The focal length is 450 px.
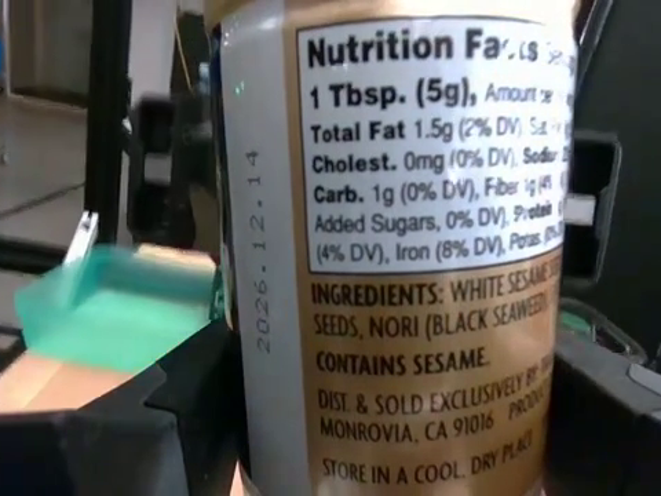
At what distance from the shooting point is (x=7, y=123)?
3784 millimetres

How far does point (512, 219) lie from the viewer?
63mm

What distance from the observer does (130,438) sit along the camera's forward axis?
2.12 inches

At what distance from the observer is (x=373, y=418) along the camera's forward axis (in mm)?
64

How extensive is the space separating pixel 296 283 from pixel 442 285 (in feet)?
0.067

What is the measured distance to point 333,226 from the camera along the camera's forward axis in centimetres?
6.1

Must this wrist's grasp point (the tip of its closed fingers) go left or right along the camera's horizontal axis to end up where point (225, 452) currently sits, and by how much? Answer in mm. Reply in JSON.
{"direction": "left", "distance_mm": 32}

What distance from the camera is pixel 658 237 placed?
1267 mm

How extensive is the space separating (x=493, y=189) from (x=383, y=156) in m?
0.016

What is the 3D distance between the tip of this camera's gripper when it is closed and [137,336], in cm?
44.0

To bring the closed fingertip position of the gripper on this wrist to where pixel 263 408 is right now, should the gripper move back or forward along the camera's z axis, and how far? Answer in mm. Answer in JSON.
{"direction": "back", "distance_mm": 36}

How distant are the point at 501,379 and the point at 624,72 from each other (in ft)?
4.629

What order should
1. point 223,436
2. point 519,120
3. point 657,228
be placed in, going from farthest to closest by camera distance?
point 657,228 → point 223,436 → point 519,120

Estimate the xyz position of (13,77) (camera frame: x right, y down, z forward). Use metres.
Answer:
(-2.896, -1.551, 4.062)

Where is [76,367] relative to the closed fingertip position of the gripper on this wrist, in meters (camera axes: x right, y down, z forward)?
(-0.285, 0.109, 0.370)

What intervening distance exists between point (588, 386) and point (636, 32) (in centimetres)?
141.7

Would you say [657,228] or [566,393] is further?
[657,228]

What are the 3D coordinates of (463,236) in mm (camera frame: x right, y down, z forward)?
(18, -2, 60)

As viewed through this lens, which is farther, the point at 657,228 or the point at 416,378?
the point at 657,228

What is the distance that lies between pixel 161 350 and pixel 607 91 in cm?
127.2

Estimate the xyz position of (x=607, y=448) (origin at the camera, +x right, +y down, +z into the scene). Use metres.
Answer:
(0.043, 0.031, 0.069)

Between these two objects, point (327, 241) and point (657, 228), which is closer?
point (327, 241)

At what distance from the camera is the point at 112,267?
628mm

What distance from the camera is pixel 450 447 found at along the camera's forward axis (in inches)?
2.55

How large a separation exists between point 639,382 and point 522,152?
0.133 feet

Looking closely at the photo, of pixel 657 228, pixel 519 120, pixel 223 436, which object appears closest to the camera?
pixel 519 120

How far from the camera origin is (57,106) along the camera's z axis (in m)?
4.120
